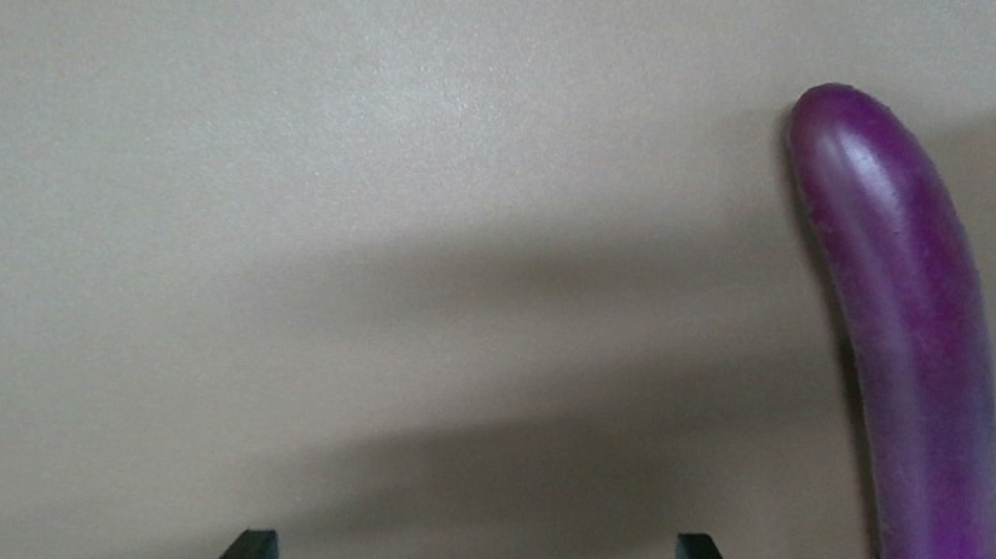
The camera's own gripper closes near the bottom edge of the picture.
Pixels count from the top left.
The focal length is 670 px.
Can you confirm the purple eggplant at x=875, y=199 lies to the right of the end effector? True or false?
true

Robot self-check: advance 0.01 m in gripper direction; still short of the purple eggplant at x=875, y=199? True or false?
true

